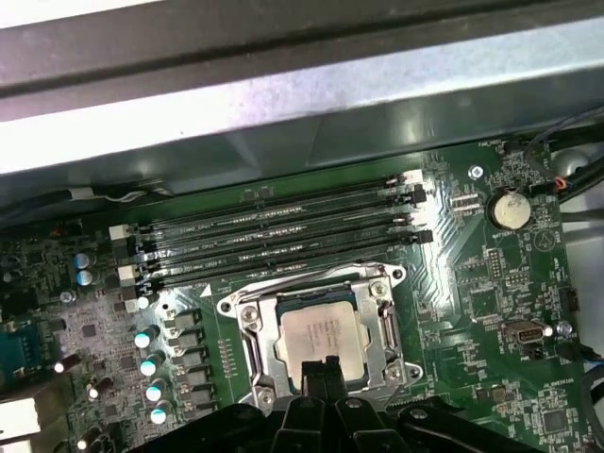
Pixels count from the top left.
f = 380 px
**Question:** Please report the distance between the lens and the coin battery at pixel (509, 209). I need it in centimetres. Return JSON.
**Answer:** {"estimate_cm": 19.8}

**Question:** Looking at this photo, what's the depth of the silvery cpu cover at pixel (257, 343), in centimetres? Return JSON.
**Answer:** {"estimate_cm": 19.8}

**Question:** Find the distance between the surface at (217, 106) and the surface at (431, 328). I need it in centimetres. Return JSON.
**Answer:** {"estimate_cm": 18.9}

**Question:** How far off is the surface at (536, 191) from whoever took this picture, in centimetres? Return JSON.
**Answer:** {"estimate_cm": 20.1}

